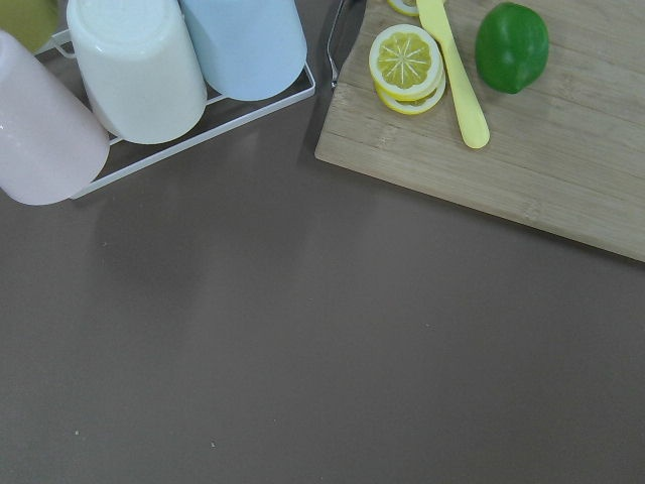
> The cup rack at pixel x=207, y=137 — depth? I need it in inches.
Looks like 15.5 in.
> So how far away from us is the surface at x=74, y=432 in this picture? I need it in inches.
Its depth is about 14.8 in.
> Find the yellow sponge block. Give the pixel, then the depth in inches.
I can't answer that: there isn't a yellow sponge block in the photo.
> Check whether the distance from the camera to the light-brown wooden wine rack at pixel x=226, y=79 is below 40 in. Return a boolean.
I don't see the light-brown wooden wine rack anywhere in the frame.
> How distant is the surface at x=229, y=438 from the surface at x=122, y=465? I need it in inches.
Roughly 3.5 in.
